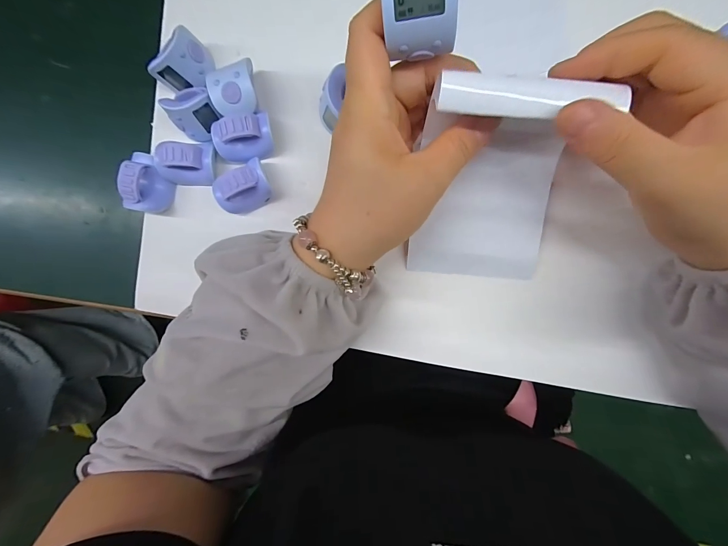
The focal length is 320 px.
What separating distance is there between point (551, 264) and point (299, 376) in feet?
0.603

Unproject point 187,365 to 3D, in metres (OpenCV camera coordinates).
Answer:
(-0.102, 0.054, 0.187)

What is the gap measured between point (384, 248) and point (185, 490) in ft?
0.585

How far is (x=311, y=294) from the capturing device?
174 millimetres

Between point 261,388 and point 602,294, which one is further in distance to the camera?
point 602,294

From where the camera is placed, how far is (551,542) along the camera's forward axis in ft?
0.846

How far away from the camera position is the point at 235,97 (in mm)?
214

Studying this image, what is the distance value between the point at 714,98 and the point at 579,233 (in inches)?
3.86

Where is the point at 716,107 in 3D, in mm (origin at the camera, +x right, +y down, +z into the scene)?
(144, -67, 132)

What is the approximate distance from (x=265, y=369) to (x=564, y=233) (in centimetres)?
21.3

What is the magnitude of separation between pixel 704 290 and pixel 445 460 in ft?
0.783

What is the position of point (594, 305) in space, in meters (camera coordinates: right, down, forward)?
(0.158, 0.022, 0.222)

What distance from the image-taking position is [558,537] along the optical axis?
0.844 ft

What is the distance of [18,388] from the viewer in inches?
25.46

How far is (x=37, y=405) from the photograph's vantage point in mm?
666

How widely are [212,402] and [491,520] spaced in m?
0.258

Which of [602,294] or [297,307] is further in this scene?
[602,294]

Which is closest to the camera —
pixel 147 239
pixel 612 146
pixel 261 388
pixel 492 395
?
pixel 612 146

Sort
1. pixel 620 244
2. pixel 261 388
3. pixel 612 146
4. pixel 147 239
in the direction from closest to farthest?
pixel 612 146 → pixel 261 388 → pixel 620 244 → pixel 147 239

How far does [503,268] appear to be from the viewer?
0.747ft

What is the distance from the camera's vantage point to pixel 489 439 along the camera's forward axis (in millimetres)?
306

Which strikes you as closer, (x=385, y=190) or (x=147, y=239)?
(x=385, y=190)

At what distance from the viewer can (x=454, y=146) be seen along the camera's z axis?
0.165m
